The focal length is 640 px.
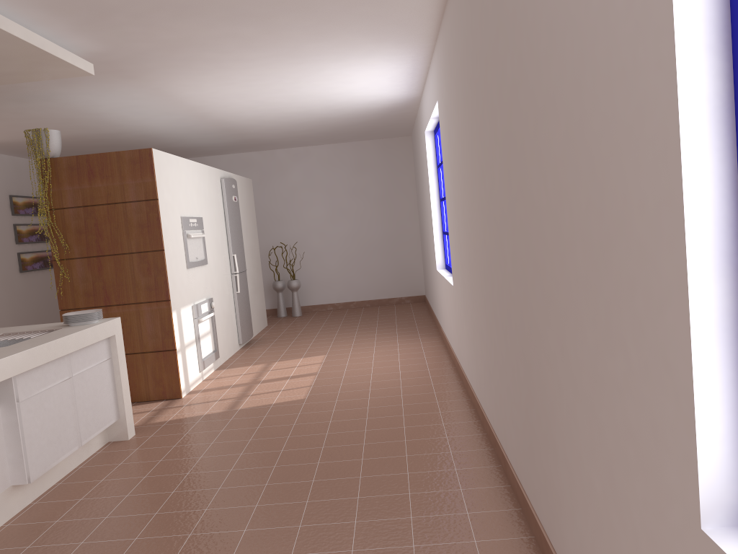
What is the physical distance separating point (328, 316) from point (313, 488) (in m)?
6.05

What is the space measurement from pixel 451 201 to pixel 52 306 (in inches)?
247

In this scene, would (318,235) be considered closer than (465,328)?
No

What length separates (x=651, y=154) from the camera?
1098mm

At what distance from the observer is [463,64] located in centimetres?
328

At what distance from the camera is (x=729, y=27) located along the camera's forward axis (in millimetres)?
969

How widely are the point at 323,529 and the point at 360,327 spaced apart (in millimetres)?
5237

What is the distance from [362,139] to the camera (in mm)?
9425

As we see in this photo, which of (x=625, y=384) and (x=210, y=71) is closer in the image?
(x=625, y=384)

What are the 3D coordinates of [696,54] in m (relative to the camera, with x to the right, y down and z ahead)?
(0.50, -0.34, 0.97)

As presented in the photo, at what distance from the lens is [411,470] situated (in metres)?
3.22

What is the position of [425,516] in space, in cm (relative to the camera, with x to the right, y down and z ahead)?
(24, 101, 271)

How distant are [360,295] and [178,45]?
6.06 metres

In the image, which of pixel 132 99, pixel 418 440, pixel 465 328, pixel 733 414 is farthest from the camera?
pixel 132 99

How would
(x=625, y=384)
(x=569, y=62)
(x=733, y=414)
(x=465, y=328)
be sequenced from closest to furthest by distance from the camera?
(x=733, y=414)
(x=625, y=384)
(x=569, y=62)
(x=465, y=328)

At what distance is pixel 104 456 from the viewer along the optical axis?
3882 millimetres

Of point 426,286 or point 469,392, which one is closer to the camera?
point 469,392

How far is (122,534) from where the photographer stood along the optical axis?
2805 millimetres

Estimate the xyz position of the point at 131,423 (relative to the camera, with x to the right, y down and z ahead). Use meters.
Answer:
(-1.57, 0.97, 4.24)

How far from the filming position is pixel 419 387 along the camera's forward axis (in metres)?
4.81

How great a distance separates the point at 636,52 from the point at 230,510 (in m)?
2.60

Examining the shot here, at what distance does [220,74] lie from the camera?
16.1 feet

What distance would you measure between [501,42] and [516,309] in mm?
981
